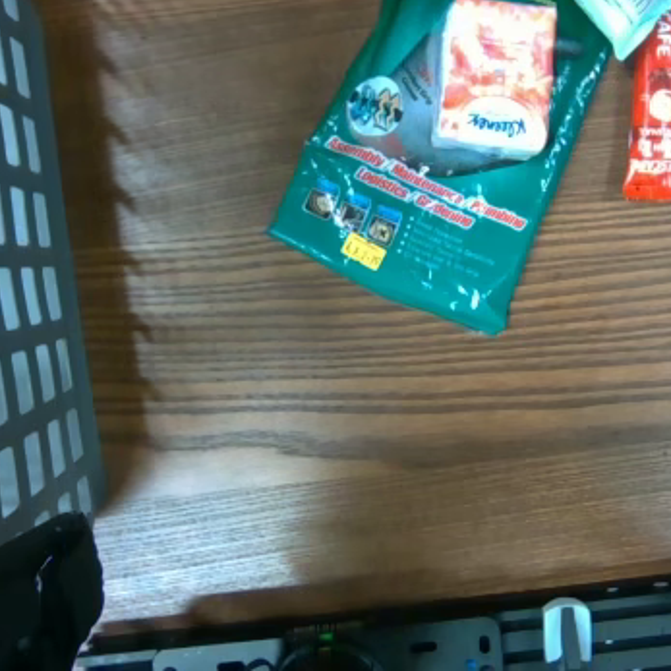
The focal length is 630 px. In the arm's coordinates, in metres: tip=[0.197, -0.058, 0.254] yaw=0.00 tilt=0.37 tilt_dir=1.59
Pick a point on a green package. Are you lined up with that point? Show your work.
Green package: at (412, 209)
Spot straight below the gripper: (405, 344)
Error right in the image: about 0.003 m
Error up in the image: about 0.074 m
Image right, in the arm's axes = (cos(yaw), sin(yaw)) = (cos(0.00), sin(0.00)) = (1.000, 0.000)
Image up, in the arm's axes = (-sin(yaw), cos(yaw)) = (0.000, 1.000)
Move = error right * image right + error up * image up = 0.003 * (1.000, 0.000) + 0.074 * (0.000, 1.000) = (0.003, 0.074) m
Goal = tip + move = (0.197, -0.058) + (0.003, 0.074) = (0.200, 0.016) m
Length of the move = sqrt(0.003^2 + 0.074^2) = 0.074 m
Lined up (within 0.02 m)? 0.074 >= 0.02, so no
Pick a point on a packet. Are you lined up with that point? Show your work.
Packet: at (658, 169)
Spot straight below the gripper: (405, 344)
Error right in the image: about 0.137 m
Error up in the image: about 0.099 m
Image right, in the arm's axes = (cos(yaw), sin(yaw)) = (cos(0.00), sin(0.00)) = (1.000, 0.000)
Image up, in the arm's axes = (-sin(yaw), cos(yaw)) = (0.000, 1.000)
Move = error right * image right + error up * image up = 0.137 * (1.000, 0.000) + 0.099 * (0.000, 1.000) = (0.137, 0.099) m
Goal = tip + move = (0.197, -0.058) + (0.137, 0.099) = (0.334, 0.041) m
Length of the move = sqrt(0.137^2 + 0.099^2) = 0.169 m
Lined up (within 0.02 m)? 0.169 >= 0.02, so no
